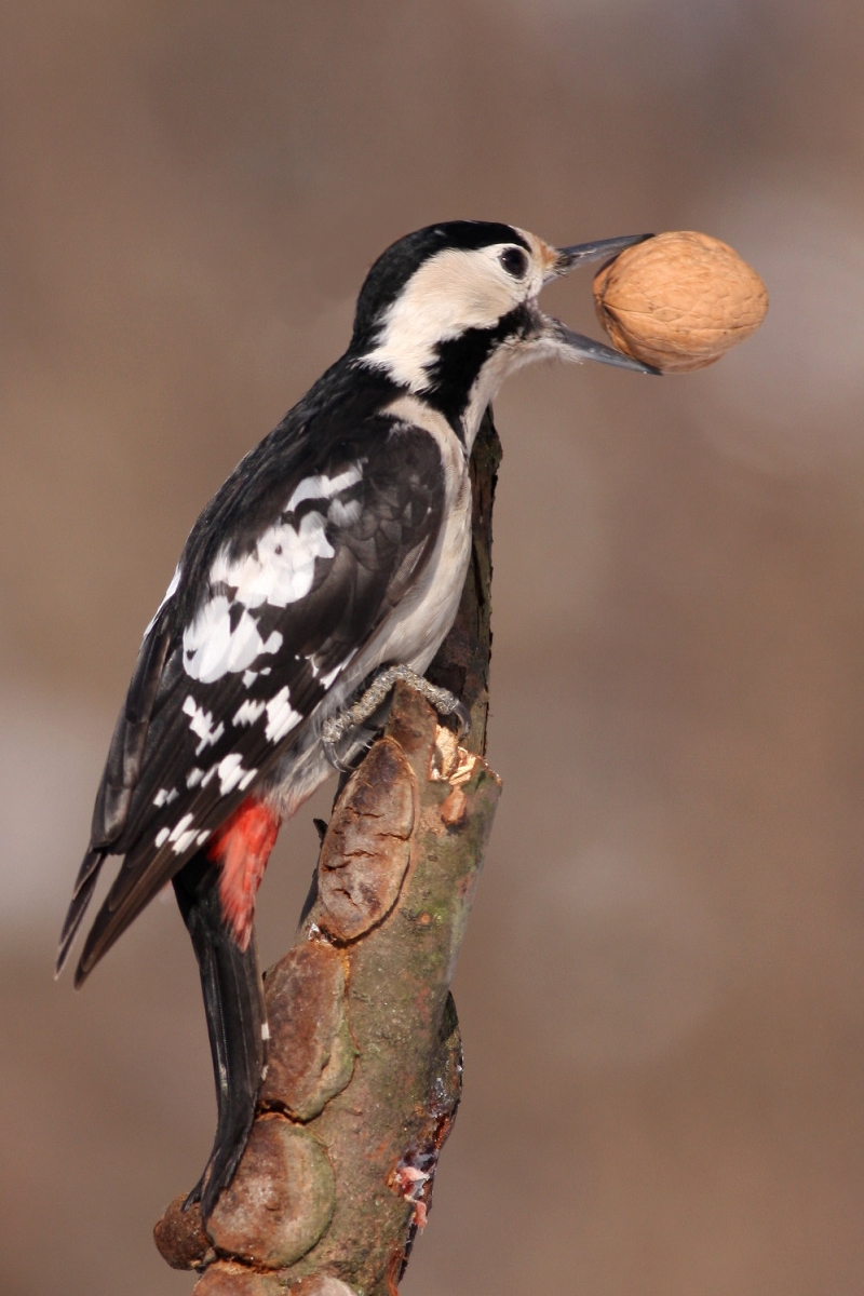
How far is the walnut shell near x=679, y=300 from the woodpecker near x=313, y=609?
11.0 centimetres.

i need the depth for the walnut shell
42.9 centimetres.

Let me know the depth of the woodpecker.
40.8 centimetres.

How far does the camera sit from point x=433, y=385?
44.3 centimetres.

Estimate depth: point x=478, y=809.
38.5 centimetres.

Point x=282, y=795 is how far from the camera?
42.1 centimetres.

